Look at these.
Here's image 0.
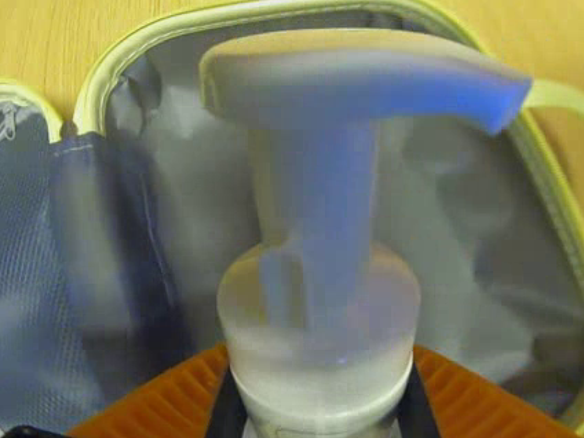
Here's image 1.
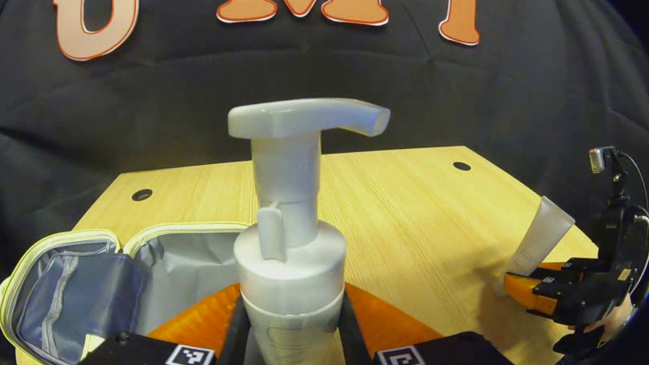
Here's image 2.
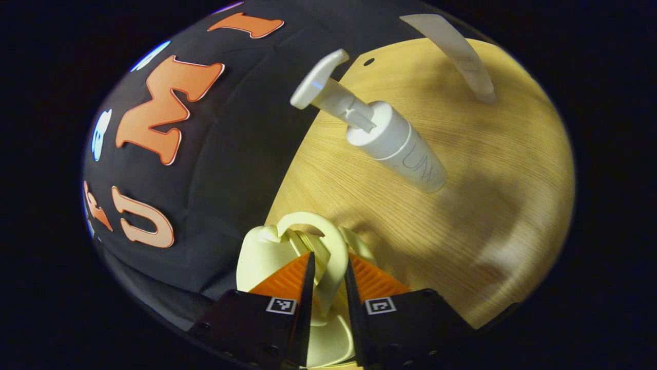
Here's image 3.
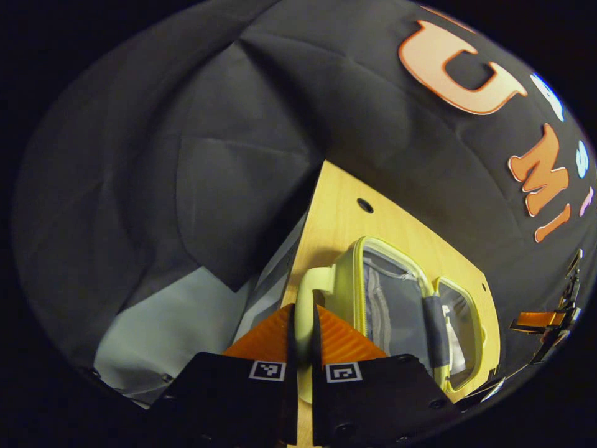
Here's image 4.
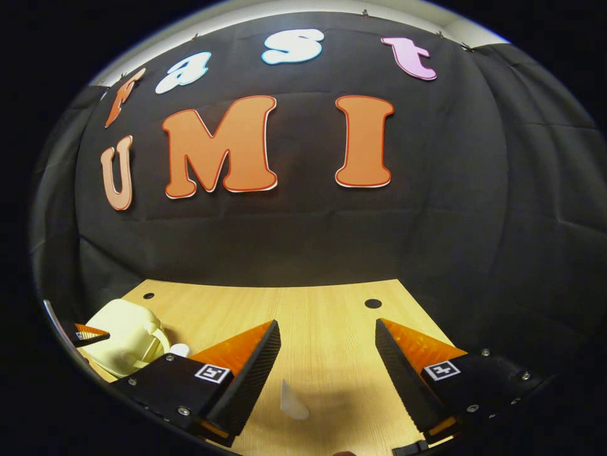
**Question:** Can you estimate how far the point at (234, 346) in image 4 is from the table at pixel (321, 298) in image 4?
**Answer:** roughly 51.3 cm

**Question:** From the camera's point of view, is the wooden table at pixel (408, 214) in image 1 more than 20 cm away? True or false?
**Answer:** true

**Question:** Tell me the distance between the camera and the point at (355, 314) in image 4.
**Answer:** roughly 49.2 cm

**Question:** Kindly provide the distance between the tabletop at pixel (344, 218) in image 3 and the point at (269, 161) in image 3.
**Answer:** roughly 31.3 cm

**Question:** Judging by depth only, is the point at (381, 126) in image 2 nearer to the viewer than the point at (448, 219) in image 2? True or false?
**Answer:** true

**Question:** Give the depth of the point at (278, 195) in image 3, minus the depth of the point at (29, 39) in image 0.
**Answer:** 38.6 cm

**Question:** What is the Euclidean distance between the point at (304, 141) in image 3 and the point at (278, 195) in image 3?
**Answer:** roughly 23.9 cm

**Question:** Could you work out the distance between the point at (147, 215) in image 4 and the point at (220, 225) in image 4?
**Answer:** roughly 29.2 cm

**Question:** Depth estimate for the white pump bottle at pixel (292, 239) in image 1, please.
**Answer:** roughly 9.3 cm

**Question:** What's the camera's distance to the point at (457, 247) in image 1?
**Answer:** roughly 41.6 cm

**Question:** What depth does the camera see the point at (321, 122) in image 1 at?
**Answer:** roughly 7.6 cm

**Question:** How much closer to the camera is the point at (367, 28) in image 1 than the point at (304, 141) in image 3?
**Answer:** 8.5 cm

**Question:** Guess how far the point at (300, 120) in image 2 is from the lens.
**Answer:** roughly 51.3 cm

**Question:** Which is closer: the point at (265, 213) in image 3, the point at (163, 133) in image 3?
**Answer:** the point at (163, 133) in image 3

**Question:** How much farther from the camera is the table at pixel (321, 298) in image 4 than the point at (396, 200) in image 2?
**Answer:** 33.0 cm

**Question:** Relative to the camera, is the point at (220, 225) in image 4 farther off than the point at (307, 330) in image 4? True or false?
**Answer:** true

